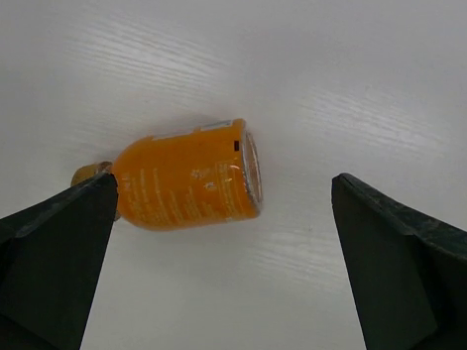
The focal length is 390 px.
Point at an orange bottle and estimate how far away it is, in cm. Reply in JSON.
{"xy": [191, 177], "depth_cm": 23.2}
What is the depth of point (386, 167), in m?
0.30
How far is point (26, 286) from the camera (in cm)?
8.8
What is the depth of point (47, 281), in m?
0.10
